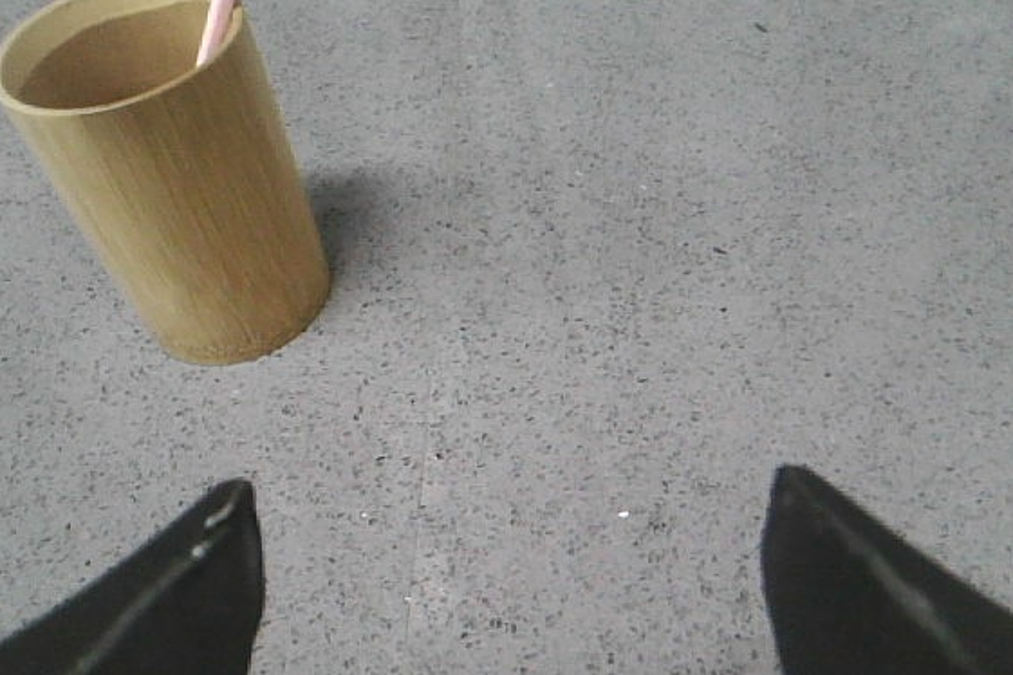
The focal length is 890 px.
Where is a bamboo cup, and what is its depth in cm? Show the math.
Position in the image: (165, 154)
Opposite edges: (82, 228), (275, 104)
Size in pixels = √((275 − 82)² + (228 − 104)²) = 229 px
Actual size ≈ 7.7 cm
Depth = focal length × actual size / size in pixels = 890 × 7.7 / 229 = 29.9 cm
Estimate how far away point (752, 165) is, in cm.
41.7
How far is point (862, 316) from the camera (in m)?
0.353
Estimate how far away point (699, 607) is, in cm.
28.2
